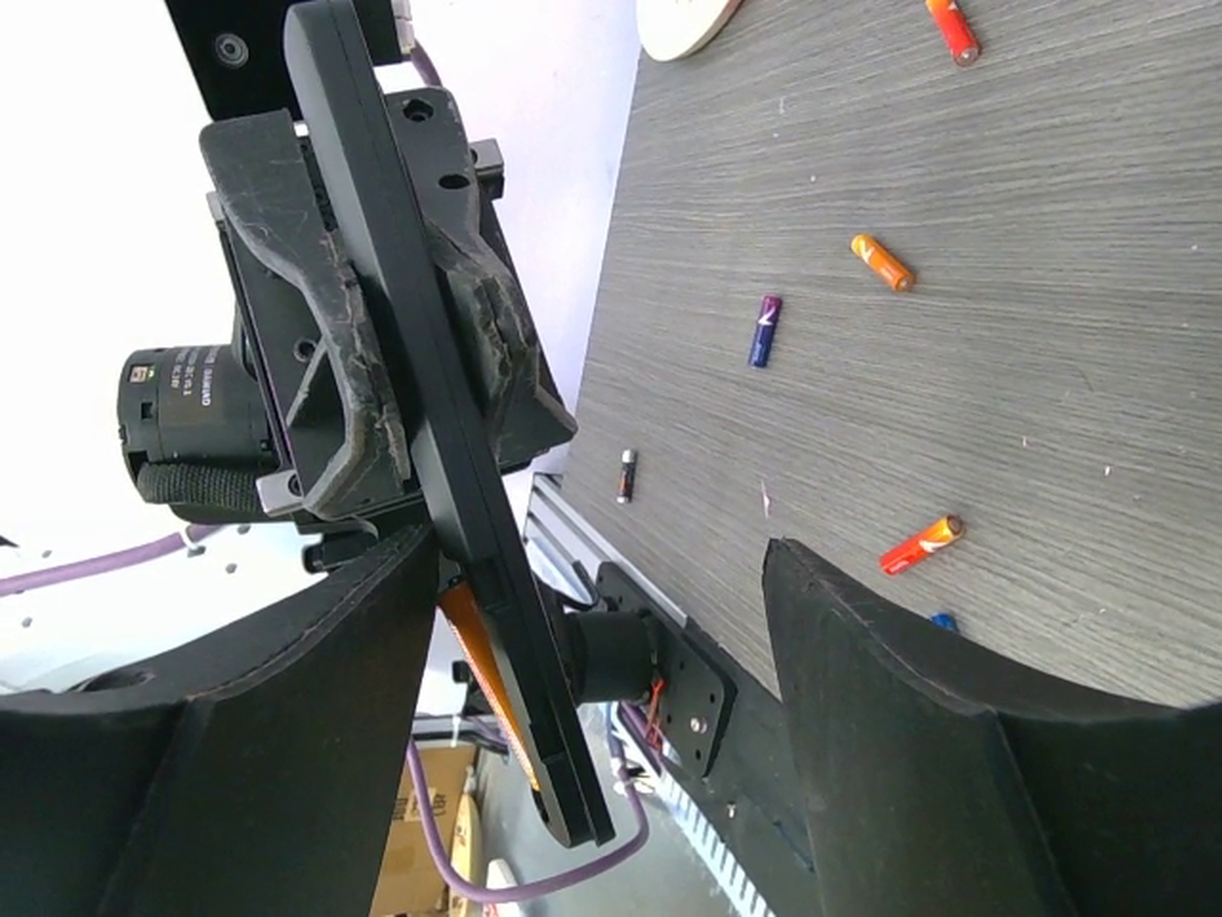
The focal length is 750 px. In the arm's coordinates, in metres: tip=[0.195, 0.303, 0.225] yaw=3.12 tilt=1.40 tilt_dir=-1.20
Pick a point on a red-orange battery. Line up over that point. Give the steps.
Red-orange battery: pixel (951, 37)
Where the gripper would land: (1210, 592)
Offset right in the image ≈ -0.045 m
Offset up in the image ≈ 0.249 m
Image right, in the arm's axes = (cos(yaw), sin(yaw)) = (cos(3.12), sin(3.12)) = (-1.000, 0.022)
Image up, in the arm's axes = (-sin(yaw), cos(yaw)) = (-0.022, -1.000)
Move = offset right · image right + offset up · image up = -0.045 · (-1.000, 0.022) + 0.249 · (-0.022, -1.000) = (0.040, -0.250) m
Goal = tip + move = (0.195, 0.303) + (0.040, -0.250) = (0.235, 0.053) m
Length of the move = √(0.040² + (-0.250)²) = 0.253 m
Lined up to begin with (within 0.02 m)? 0.253 ≥ 0.02, so no
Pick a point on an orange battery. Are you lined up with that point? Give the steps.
Orange battery: pixel (944, 533)
Where the gripper would land: (1210, 592)
Offset right in the image ≈ -0.090 m
Offset up in the image ≈ 0.032 m
Image right, in the arm's axes = (cos(yaw), sin(yaw)) = (cos(3.12), sin(3.12)) = (-1.000, 0.022)
Image up, in the arm's axes = (-sin(yaw), cos(yaw)) = (-0.022, -1.000)
Move = offset right · image right + offset up · image up = -0.090 · (-1.000, 0.022) + 0.032 · (-0.022, -1.000) = (0.089, -0.034) m
Goal = tip + move = (0.195, 0.303) + (0.089, -0.034) = (0.284, 0.269) m
Length of the move = √(0.089² + (-0.034)²) = 0.095 m
Lined up (within 0.02 m)? 0.095 ≥ 0.02, so no
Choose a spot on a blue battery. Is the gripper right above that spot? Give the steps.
Blue battery: pixel (770, 310)
Where the gripper would land: (1210, 592)
Offset right in the image ≈ -0.193 m
Offset up in the image ≈ 0.182 m
Image right, in the arm's axes = (cos(yaw), sin(yaw)) = (cos(3.12), sin(3.12)) = (-1.000, 0.022)
Image up, in the arm's axes = (-sin(yaw), cos(yaw)) = (-0.022, -1.000)
Move = offset right · image right + offset up · image up = -0.193 · (-1.000, 0.022) + 0.182 · (-0.022, -1.000) = (0.189, -0.186) m
Goal = tip + move = (0.195, 0.303) + (0.189, -0.186) = (0.384, 0.117) m
Length of the move = √(0.189² + (-0.186)²) = 0.265 m
Lined up (within 0.02 m)? 0.265 ≥ 0.02, so no
